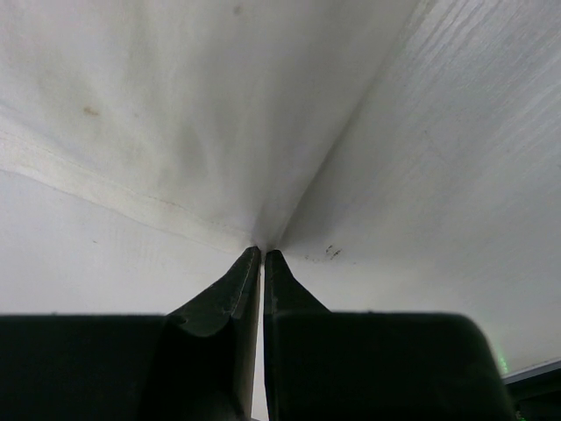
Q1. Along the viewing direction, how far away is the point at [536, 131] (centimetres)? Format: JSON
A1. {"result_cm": 9.5}

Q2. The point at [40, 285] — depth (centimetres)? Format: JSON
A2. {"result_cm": 22.6}

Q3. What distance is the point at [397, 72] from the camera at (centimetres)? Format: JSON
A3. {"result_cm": 9.0}

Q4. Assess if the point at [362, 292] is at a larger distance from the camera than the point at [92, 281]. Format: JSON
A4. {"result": false}

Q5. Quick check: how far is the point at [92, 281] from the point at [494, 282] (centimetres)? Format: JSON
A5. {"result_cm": 21.4}

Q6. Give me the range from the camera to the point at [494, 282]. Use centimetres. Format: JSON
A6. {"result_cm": 14.2}

